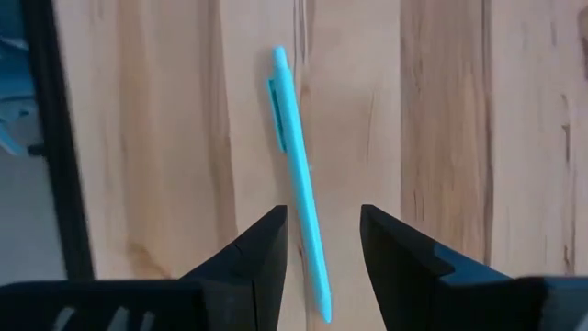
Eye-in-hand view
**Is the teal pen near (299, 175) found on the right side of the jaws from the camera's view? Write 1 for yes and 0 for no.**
0

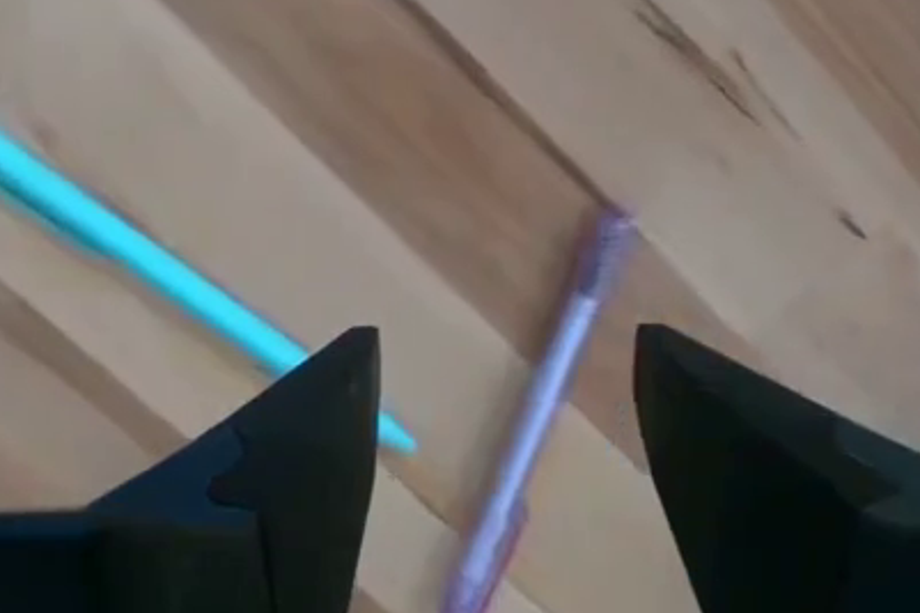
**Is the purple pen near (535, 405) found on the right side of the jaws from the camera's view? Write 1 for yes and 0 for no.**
1

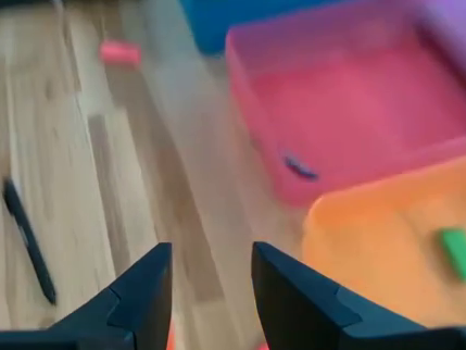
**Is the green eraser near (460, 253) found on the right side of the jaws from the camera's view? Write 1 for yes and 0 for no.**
1

